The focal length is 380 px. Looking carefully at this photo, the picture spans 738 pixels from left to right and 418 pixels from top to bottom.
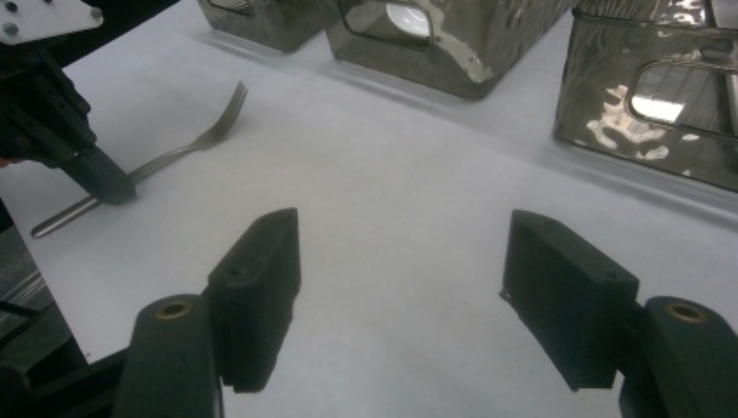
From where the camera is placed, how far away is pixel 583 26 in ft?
0.56

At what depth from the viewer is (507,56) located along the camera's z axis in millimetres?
259

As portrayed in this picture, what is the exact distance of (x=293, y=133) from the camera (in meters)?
0.29

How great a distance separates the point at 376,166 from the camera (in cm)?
24.6

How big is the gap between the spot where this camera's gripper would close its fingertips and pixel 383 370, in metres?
0.09

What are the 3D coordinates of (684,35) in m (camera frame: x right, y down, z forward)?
(0.125, -0.069, 0.149)

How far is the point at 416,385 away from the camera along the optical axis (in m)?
0.16

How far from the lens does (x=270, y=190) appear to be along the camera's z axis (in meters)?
0.25

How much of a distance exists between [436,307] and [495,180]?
84mm

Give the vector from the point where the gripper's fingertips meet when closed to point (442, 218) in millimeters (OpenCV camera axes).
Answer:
(32, -1, 98)

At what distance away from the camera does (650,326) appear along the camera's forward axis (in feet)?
0.20

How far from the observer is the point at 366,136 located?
10.44 inches

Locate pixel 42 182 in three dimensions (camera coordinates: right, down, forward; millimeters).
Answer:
(-275, -23, 317)

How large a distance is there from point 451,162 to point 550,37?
0.15 metres

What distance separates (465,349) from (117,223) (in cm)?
24.7

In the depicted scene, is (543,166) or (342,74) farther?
(342,74)

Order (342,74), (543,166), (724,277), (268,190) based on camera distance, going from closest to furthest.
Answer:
(724,277), (543,166), (268,190), (342,74)

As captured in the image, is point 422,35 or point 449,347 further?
point 422,35

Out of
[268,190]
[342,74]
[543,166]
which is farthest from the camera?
[342,74]

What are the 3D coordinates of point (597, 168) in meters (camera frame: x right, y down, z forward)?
(0.127, -0.023, 0.208)

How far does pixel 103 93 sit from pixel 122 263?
0.819ft

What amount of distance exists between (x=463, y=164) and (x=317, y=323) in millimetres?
126

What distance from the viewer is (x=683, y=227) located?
0.18 metres

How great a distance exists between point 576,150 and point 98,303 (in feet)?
0.97

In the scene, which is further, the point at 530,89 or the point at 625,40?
the point at 530,89

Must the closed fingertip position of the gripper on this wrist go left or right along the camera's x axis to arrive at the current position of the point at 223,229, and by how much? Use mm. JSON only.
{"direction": "left", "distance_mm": 101}

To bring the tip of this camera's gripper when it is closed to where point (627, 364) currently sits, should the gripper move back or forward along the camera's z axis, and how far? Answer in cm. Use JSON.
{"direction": "back", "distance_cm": 4.6}
